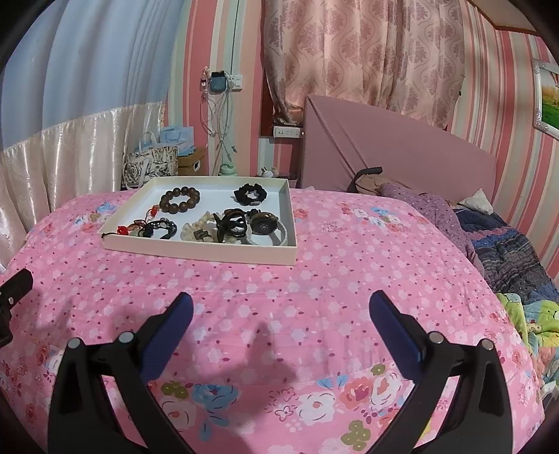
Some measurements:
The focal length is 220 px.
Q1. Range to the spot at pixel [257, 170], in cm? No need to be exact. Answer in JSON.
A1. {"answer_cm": 123}

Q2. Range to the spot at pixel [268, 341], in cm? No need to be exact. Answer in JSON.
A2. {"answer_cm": 20}

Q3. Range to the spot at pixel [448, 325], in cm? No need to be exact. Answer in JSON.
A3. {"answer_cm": 20}

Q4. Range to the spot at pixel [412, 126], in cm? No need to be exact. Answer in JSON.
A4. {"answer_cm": 107}

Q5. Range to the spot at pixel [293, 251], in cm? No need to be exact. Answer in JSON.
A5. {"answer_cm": 28}

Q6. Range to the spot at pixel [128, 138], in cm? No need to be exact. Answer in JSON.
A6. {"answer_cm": 66}

